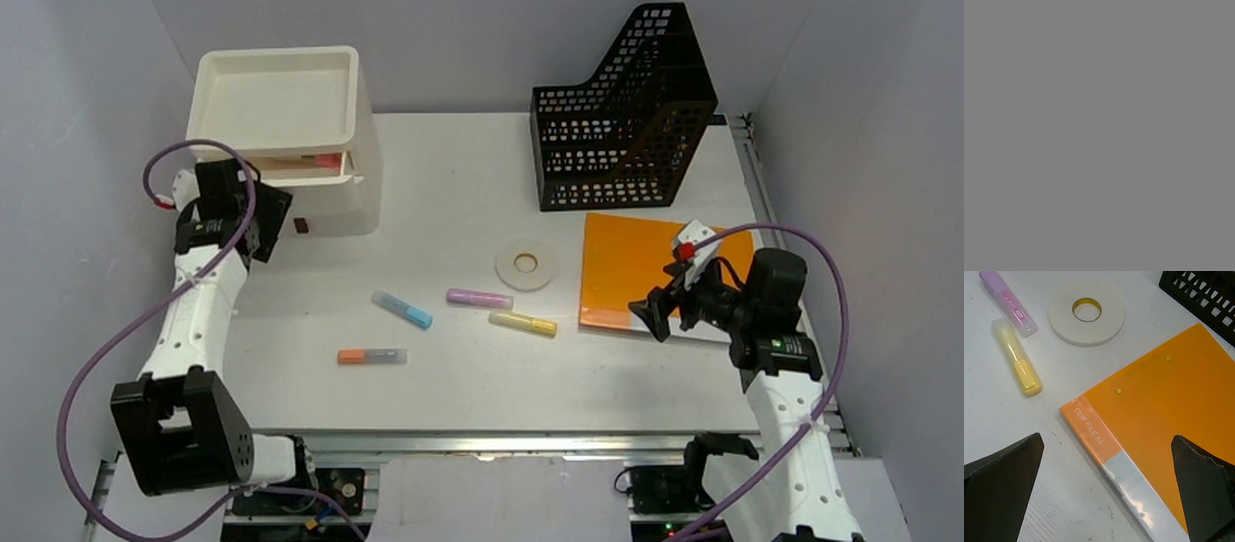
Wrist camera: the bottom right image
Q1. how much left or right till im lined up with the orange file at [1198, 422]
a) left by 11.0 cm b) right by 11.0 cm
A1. b

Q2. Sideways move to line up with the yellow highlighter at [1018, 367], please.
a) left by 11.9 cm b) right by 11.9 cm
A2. a

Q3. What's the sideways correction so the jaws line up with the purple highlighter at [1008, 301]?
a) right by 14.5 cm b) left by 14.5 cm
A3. b

